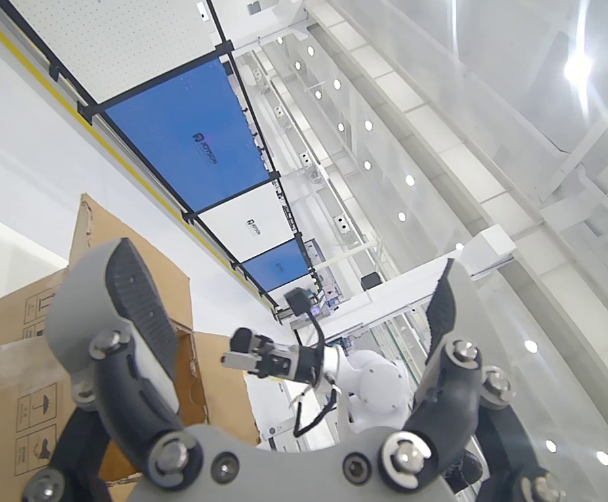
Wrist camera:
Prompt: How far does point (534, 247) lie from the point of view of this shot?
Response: 4.97m

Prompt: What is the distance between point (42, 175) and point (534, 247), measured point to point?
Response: 6.07m

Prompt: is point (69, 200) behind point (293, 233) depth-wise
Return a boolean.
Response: false

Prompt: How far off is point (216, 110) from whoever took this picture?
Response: 2.54m

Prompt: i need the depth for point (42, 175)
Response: 1.46m

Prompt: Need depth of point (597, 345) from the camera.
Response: 4.35m

